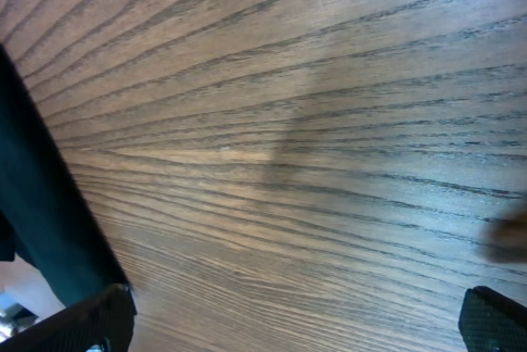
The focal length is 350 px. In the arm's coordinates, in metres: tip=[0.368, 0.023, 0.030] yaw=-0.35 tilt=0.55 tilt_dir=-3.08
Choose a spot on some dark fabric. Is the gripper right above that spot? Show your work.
Dark fabric: pixel (22, 213)
Where the gripper would land: (351, 218)
Error right in the image ≈ -0.233 m
Error up in the image ≈ -0.085 m
Image right, in the arm's axes = (cos(yaw), sin(yaw)) = (cos(-0.35), sin(-0.35)) = (0.939, -0.343)
Image up, in the arm's axes = (-sin(yaw), cos(yaw)) = (0.343, 0.939)
Move = error right × image right + error up × image up = -0.233 × (0.939, -0.343) + (-0.085) × (0.343, 0.939) = (-0.248, 0.000) m
Target = tip + move = (0.368, 0.023) + (-0.248, 0.000) = (0.120, 0.023) m
Length of the move = √((-0.248)² + 0.000²) = 0.248 m
Lined up (within 0.02 m)? 0.248 ≥ 0.02, so no
